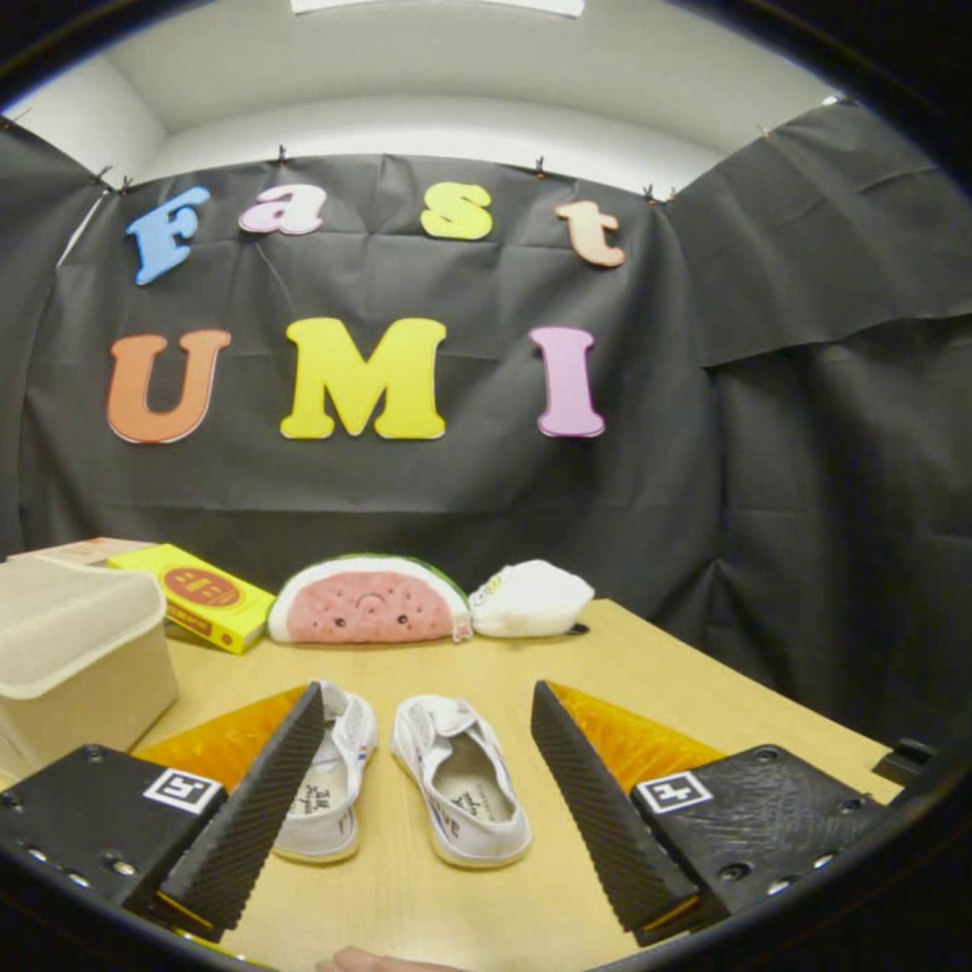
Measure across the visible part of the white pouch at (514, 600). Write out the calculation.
Real span: about 19.5 cm
Endpoints: (467, 602), (594, 597)
Span in pixels = sqrt((594 - 467)^2 + (602 - 597)^2) = 127 px
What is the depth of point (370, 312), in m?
0.91
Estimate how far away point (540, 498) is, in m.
0.94
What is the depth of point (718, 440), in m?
0.94
